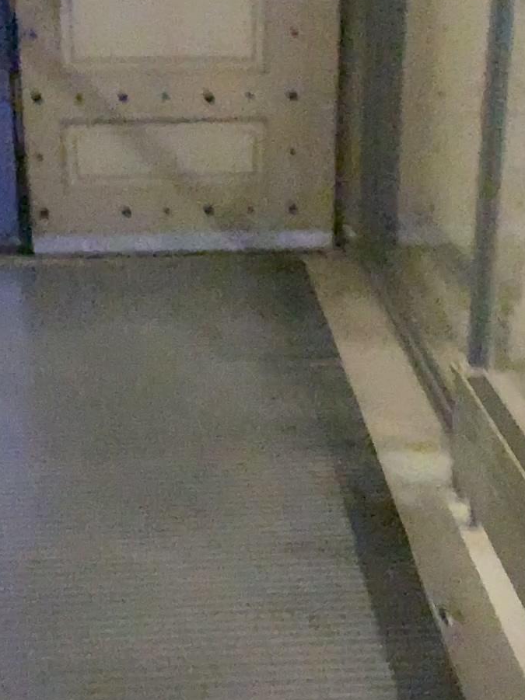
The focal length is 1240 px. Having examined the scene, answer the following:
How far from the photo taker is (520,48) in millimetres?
3929

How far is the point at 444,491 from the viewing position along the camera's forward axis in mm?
3251

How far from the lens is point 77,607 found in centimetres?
275

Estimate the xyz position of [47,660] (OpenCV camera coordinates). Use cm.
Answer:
(-44, 64, 258)

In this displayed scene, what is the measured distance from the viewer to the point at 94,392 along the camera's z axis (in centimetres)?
382

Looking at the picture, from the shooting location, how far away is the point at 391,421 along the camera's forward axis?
361cm

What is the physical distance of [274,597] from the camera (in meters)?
2.81

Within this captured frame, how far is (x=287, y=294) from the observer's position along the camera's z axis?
15.2 feet

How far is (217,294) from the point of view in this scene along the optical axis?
15.2 ft

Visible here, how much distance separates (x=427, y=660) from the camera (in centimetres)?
260

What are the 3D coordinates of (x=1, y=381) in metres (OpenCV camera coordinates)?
(-0.82, 0.10, 3.90)
